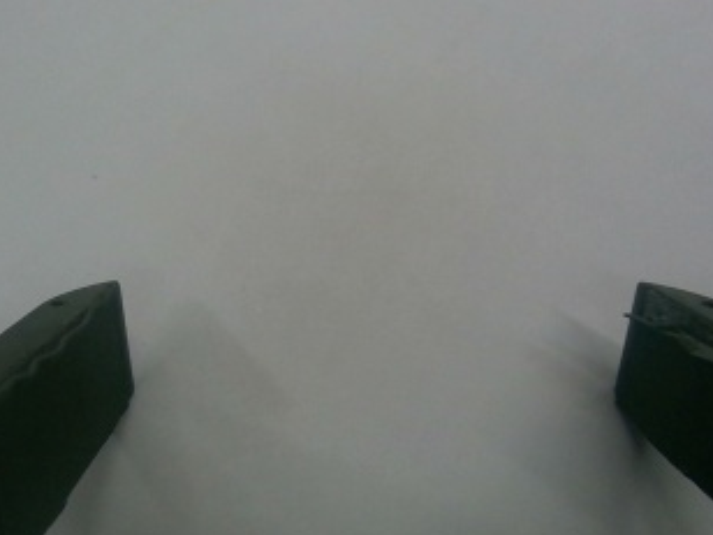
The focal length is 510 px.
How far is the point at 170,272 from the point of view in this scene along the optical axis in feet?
0.344

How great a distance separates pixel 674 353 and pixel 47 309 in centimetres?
9.1

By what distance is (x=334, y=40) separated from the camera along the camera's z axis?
135mm

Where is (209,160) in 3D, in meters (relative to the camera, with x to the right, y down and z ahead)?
(-0.035, -0.025, 0.118)

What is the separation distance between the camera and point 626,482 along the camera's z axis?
9.2 cm

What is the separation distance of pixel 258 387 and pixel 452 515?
0.136ft

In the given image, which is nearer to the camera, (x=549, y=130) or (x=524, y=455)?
(x=524, y=455)

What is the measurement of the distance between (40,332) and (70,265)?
4.9 centimetres

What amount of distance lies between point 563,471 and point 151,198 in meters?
0.102

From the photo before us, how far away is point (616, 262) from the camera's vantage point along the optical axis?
0.111m

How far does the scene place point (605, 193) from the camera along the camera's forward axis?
119 millimetres

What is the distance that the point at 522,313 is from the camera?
105 millimetres

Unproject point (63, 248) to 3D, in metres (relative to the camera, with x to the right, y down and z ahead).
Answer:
(-0.065, -0.004, 0.108)

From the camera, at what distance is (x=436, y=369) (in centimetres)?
9.8

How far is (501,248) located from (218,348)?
0.063 metres

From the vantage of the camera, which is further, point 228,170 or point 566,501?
point 228,170

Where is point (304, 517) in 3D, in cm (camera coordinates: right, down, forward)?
(-0.9, 4.4, 8.7)

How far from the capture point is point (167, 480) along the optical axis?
0.088 metres

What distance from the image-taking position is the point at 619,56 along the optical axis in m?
0.137

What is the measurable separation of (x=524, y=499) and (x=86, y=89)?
137 mm

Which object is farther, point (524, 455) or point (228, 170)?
point (228, 170)
